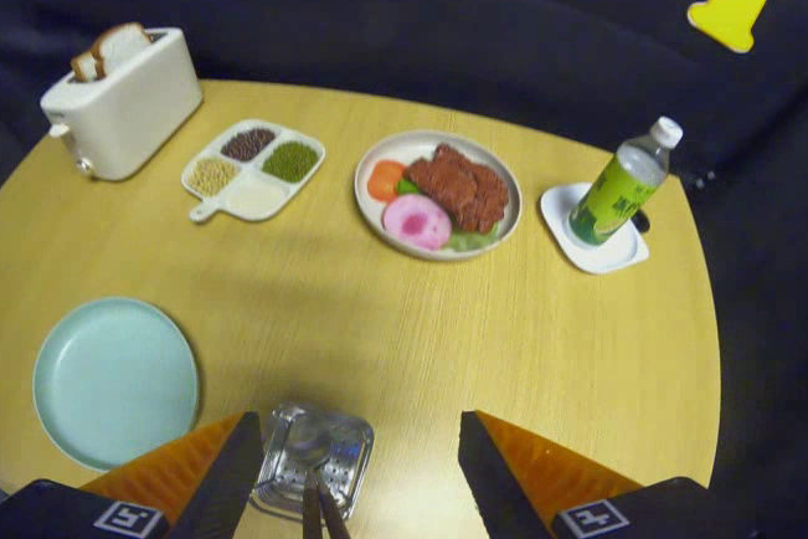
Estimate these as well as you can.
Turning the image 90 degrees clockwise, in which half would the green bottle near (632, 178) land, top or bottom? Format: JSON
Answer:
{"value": "bottom"}
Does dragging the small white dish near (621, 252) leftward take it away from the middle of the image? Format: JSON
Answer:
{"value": "no"}
